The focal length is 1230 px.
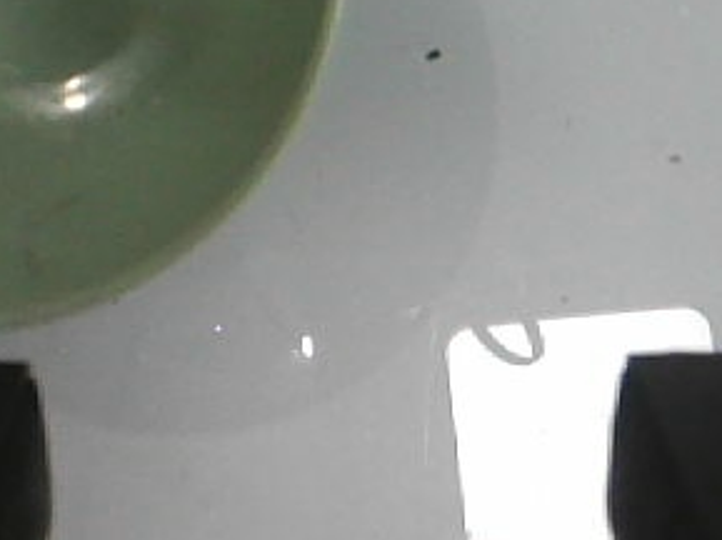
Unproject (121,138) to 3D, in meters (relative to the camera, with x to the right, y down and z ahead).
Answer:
(-0.051, -0.028, 0.259)

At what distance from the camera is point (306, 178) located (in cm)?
26.7

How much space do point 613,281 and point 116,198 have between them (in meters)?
0.108

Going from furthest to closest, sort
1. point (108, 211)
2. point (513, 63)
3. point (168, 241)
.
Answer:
point (513, 63) → point (108, 211) → point (168, 241)

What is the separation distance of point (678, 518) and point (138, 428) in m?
0.192

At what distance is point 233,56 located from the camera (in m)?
0.244

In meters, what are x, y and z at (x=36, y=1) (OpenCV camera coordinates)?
(-0.070, -0.058, 0.260)

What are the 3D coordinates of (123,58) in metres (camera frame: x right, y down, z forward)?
(-0.051, -0.045, 0.261)

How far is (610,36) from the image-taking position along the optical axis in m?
0.264

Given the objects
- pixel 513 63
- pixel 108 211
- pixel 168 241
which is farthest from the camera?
pixel 513 63

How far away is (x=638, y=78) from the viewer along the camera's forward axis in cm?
26.5

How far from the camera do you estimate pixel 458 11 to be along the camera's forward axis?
10.32 inches

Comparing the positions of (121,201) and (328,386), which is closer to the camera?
(121,201)

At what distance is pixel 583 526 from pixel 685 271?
0.059 m

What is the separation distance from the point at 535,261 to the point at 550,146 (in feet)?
0.082

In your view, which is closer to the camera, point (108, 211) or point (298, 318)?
point (108, 211)

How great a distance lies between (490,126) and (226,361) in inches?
3.03

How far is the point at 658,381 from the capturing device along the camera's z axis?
0.104 meters

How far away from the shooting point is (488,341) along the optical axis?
272mm

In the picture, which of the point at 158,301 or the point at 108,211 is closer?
the point at 108,211

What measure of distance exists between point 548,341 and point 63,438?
108mm

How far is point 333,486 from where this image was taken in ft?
0.905

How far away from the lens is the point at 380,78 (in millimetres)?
264
